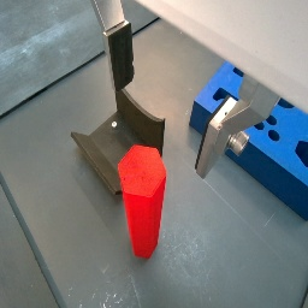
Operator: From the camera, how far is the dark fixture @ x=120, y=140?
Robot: Approx. 34.9 centimetres
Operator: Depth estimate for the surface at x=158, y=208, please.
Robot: Approx. 18.1 centimetres
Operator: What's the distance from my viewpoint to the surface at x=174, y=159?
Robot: Approx. 34.1 centimetres
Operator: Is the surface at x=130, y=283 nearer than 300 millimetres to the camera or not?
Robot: Yes
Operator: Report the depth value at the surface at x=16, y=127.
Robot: Approx. 36.7 centimetres
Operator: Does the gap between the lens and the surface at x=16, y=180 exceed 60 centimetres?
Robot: No
